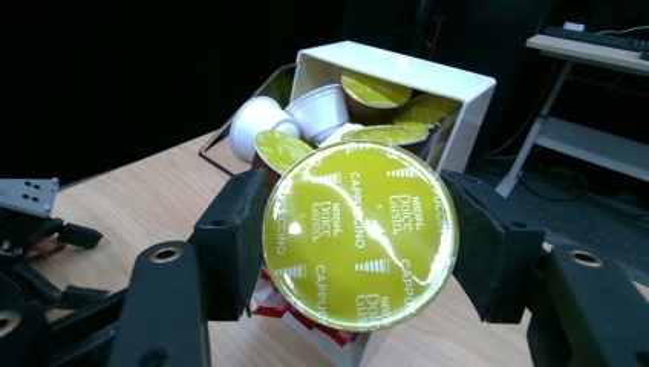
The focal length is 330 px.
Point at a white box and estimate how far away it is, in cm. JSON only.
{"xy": [463, 86], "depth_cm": 21.6}
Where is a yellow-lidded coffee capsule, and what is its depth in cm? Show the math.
Location: (362, 239)
Edge pixels: (264, 237), (456, 237)
Size in pixels = 456 - 264 = 192 px
Physical size: about 4.5 cm
Distance from the camera = focal length * physical size / size in pixels = 330 * 4.5 / 192 = 7.7 cm
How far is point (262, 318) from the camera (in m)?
0.344
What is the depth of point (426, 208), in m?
0.077
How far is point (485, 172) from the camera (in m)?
1.794
